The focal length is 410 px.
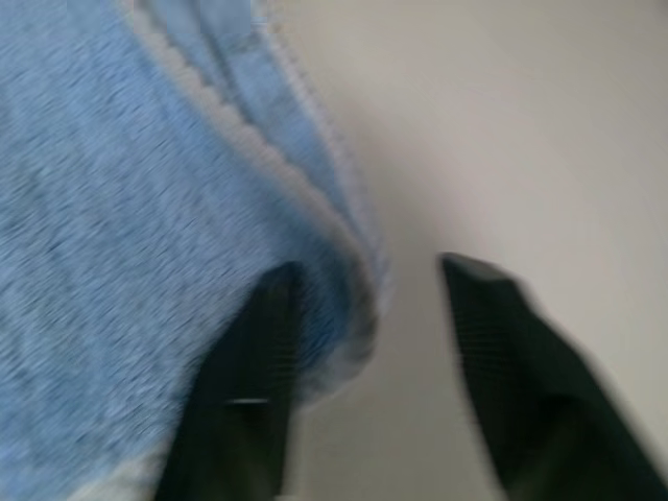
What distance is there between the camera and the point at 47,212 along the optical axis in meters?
0.09

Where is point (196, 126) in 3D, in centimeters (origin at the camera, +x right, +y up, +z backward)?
(-3.3, 3.1, -10.4)

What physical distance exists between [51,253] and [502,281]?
0.303 ft

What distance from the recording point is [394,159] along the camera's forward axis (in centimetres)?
15.2

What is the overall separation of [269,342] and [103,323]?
0.125ft

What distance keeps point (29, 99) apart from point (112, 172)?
0.03 meters

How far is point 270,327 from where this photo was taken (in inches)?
2.85

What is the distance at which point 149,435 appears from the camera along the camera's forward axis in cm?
7.7

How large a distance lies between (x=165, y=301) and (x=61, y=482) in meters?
0.04

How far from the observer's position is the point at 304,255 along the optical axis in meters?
0.10

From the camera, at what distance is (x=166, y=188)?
98 millimetres

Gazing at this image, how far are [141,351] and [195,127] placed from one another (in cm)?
5.5

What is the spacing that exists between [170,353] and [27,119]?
2.72 inches

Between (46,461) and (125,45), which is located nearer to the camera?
(46,461)

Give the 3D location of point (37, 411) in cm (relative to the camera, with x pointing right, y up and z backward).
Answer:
(-5.4, -3.0, -7.6)

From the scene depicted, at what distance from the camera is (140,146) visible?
10.0cm

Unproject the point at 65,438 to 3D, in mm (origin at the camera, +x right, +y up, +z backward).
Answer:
(-49, -35, -75)

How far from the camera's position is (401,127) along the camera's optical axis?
0.532 feet

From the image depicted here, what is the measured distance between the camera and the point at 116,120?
10.2 cm
